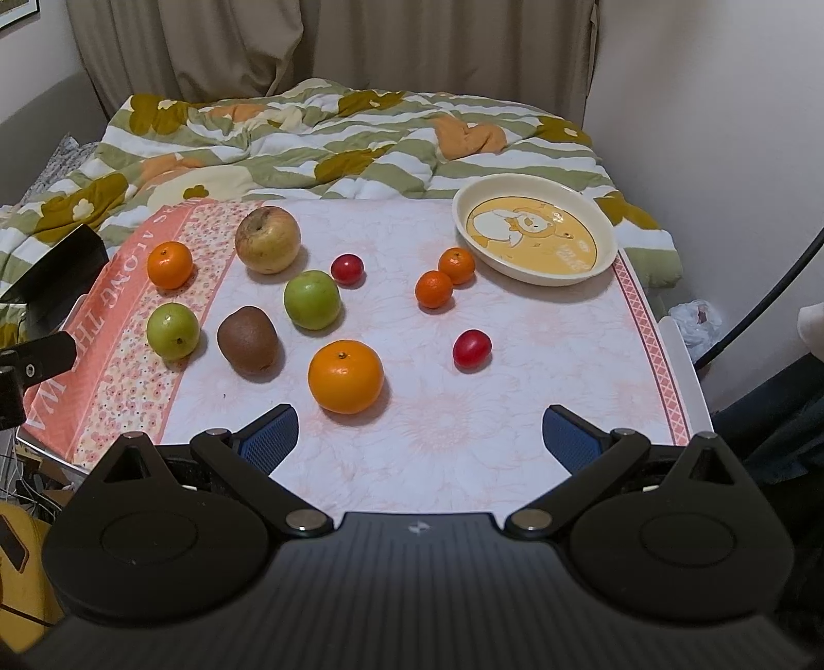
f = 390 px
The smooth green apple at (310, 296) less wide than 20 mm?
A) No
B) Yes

A

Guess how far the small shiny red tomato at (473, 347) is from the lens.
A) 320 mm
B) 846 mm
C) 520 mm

A

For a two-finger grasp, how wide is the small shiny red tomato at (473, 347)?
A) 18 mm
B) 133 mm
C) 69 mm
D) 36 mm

D

